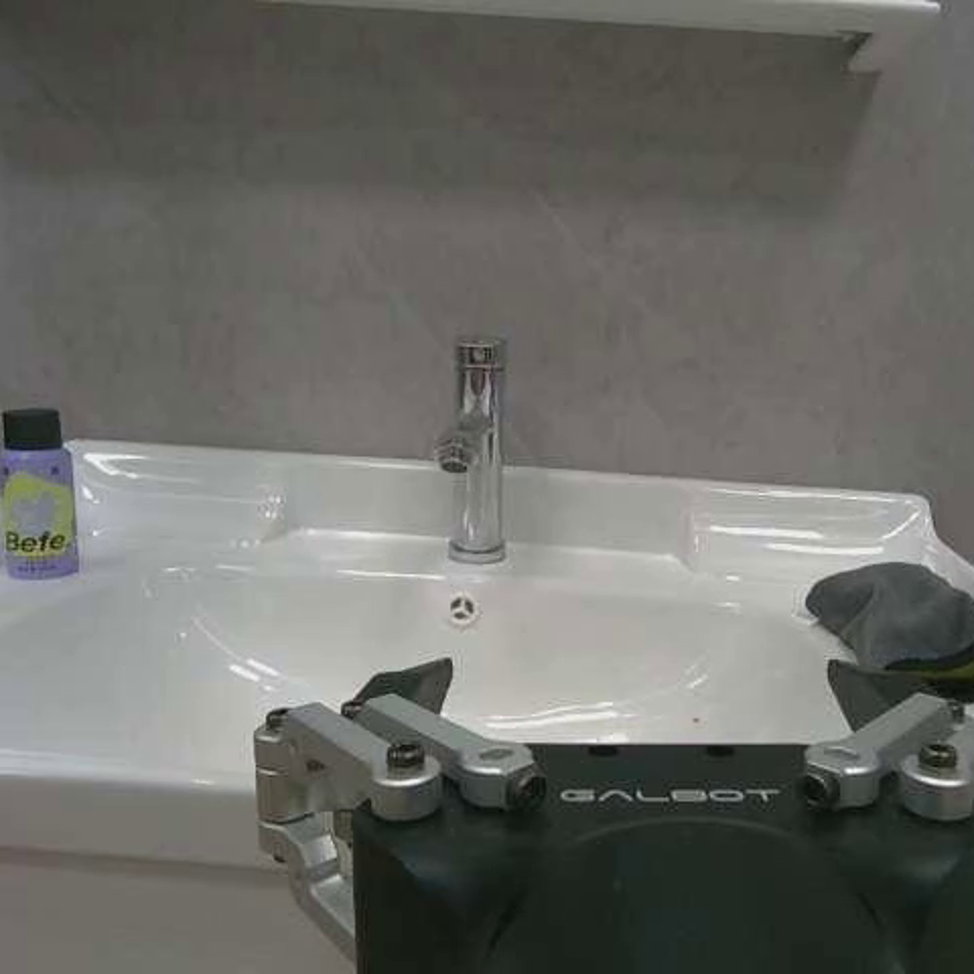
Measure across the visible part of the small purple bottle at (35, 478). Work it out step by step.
Actual size ≈ 12.5 cm
Opposite edges: (31, 408), (42, 578)
Size in pixels = √((42 - 31)² + (578 - 408)²) = 170 px
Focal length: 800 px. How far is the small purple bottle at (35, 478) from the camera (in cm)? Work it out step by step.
Distance = focal length × actual size / size in pixels = 800 × 12.5 / 170 = 58.8 cm
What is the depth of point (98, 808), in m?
0.313
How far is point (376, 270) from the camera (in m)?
0.715
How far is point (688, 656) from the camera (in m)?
0.633
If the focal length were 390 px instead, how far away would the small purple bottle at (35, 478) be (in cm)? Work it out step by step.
Distance = focal length × actual size / size in pixels = 390 × 12.5 / 170 = 28.7 cm
